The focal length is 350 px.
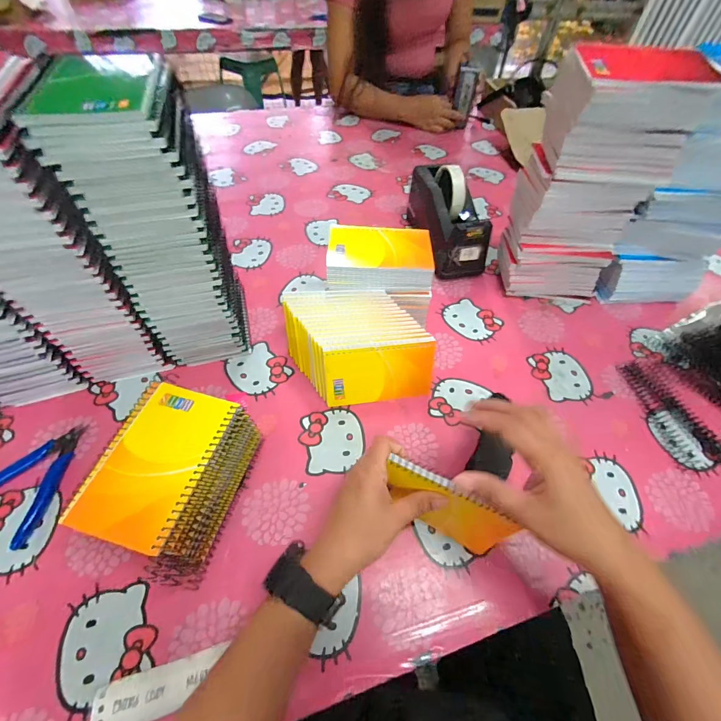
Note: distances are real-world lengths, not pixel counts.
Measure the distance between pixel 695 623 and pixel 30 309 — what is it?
598 mm

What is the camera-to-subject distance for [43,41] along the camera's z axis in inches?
53.63

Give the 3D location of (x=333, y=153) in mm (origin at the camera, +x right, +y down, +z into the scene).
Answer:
(-65, -495, 832)

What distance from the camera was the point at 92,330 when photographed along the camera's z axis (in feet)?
1.271

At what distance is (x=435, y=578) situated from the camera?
0.332m

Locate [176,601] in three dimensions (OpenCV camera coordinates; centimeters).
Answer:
(-16.5, 21.6, 31.2)

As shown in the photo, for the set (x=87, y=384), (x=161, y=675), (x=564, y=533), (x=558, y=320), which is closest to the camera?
(x=564, y=533)

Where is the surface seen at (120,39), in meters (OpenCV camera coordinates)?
(-0.956, -1.279, 1.387)

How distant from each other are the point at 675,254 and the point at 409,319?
0.410m

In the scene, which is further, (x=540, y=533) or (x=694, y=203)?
(x=694, y=203)

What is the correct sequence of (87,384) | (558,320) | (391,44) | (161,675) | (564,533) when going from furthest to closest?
1. (391,44)
2. (558,320)
3. (87,384)
4. (161,675)
5. (564,533)

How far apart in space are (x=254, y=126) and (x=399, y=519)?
3.331 ft

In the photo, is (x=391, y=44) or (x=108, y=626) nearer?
(x=108, y=626)

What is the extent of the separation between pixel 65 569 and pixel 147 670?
12.4cm

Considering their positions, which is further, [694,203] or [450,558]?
[694,203]

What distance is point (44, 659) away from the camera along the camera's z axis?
0.943ft

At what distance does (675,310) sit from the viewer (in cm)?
55.6

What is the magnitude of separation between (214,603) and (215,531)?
59 millimetres

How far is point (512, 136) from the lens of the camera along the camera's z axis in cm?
81.0

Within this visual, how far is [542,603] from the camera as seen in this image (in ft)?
1.054

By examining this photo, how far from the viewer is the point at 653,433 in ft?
1.409

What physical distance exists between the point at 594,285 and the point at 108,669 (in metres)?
0.718

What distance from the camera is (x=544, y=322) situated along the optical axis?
52.6 cm
